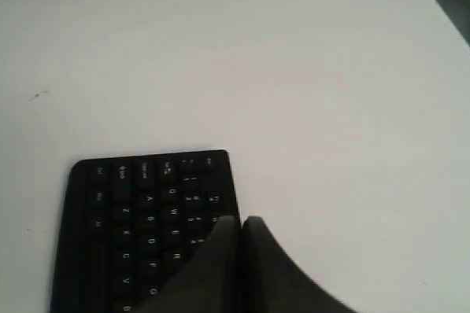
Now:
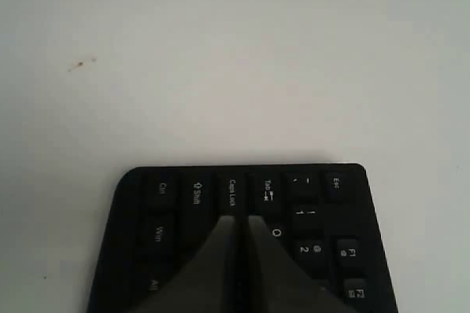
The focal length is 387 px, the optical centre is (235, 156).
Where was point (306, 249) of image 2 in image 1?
[189, 198]
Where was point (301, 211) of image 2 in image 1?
[187, 178]
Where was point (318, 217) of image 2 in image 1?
[197, 181]
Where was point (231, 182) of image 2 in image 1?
[144, 164]
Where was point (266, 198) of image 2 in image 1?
[166, 172]
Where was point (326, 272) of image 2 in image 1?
[200, 210]
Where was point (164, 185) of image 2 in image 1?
[101, 169]
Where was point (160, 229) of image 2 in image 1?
[100, 193]
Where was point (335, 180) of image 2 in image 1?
[208, 159]
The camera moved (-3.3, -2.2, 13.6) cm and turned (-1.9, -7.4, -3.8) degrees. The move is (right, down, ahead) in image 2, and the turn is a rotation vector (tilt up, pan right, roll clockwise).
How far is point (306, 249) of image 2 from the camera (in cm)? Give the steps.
Match in image 1: (189, 198)
Lens distortion: small
Corrected for the turn = (189, 198) rotated by (1.9, 7.4, 3.8) degrees = (237, 183)
Parallax in x = 237 - 306 = -69 px
Pixels from centre = 237 - 235 = 2 px
Depth = (focal length · move right - pixels from centre · move ahead) / parallax = (387 · (-3.3) - 2 · 13.6) / (-69) = (-1277.1 - 27.2) / (-69) = -1304.3 / (-69) = 18.9 cm
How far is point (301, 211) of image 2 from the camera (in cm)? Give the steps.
Match in image 1: (187, 178)
Lens distortion: small
Corrected for the turn = (187, 178) rotated by (1.9, 7.4, 3.8) degrees = (236, 163)
Parallax in x = 236 - 301 = -65 px
Pixels from centre = 236 - 235 = 1 px
Depth = (focal length · move right - pixels from centre · move ahead) / parallax = (387 · (-3.3) - 1 · 13.6) / (-65) = (-1277.1 - 13.6) / (-65) = -1290.7 / (-65) = 19.9 cm
